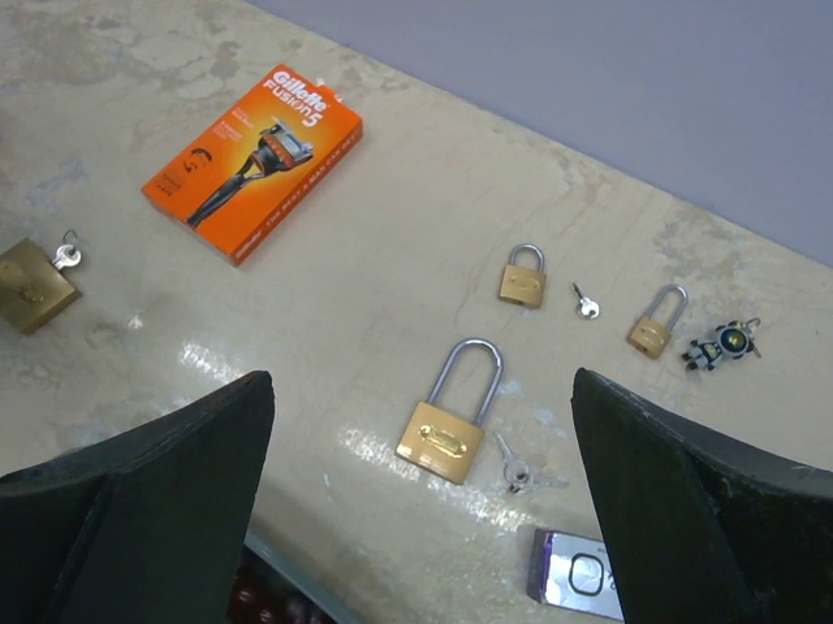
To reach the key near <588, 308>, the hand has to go right.
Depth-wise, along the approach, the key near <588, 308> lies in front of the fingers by 21cm.
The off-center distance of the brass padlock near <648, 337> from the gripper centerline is 19cm right.
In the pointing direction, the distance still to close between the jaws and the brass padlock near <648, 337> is 19cm.
